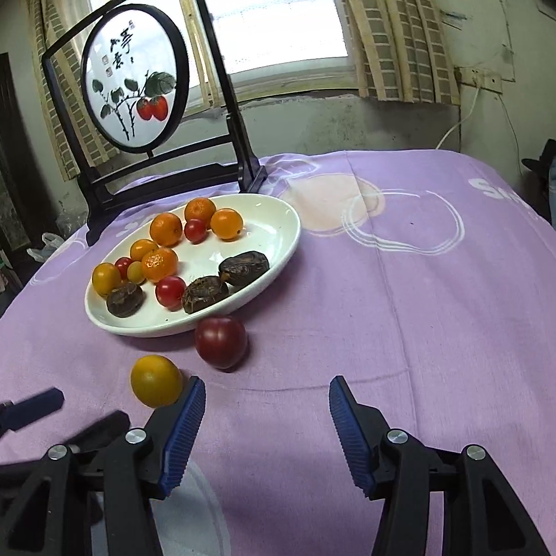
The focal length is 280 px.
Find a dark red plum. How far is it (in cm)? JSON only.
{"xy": [220, 341], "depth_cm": 19.1}
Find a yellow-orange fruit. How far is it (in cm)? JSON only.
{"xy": [156, 380], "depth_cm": 17.5}
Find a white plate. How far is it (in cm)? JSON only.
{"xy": [267, 215], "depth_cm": 33.3}
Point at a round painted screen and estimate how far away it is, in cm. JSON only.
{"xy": [134, 110], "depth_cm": 34.8}
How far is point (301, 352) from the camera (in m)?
0.205
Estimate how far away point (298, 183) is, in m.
0.397
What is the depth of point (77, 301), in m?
0.328
